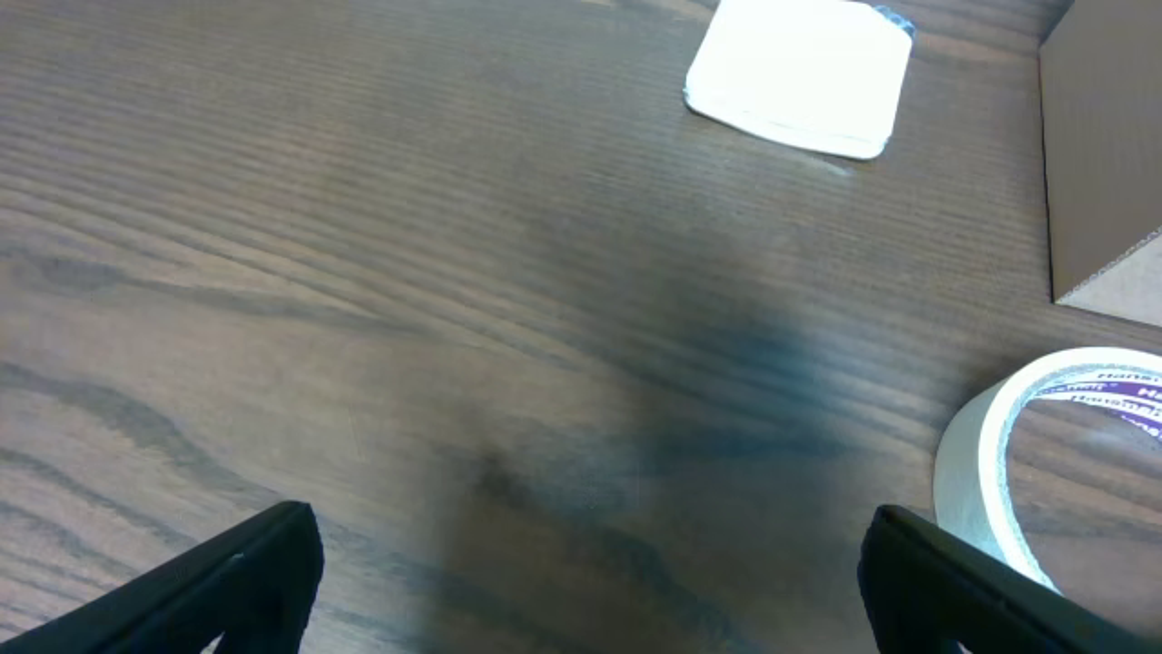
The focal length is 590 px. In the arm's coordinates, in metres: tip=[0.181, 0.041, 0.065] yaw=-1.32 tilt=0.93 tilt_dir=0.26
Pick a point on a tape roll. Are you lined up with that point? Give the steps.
Tape roll: at (1108, 378)
Spot straight below the gripper: (584, 577)
Offset right in the picture: about 0.152 m
Offset up in the picture: about 0.052 m
Picture right, in the arm's axes = (cos(yaw), sin(yaw)) = (cos(-1.32), sin(-1.32)) = (0.248, -0.969)
Picture up, in the arm's axes = (-sin(yaw), cos(yaw)) = (0.969, 0.248)
Move = offset right * picture right + offset up * picture up = 0.152 * (0.248, -0.969) + 0.052 * (0.969, 0.248) = (0.088, -0.134) m
New position = tip + move = (0.181, 0.041) + (0.088, -0.134) = (0.269, -0.093) m
Length of the move = sqrt(0.088^2 + (-0.134)^2) = 0.160 m
Lined up (within 0.02 m)? 0.160 >= 0.02, so no
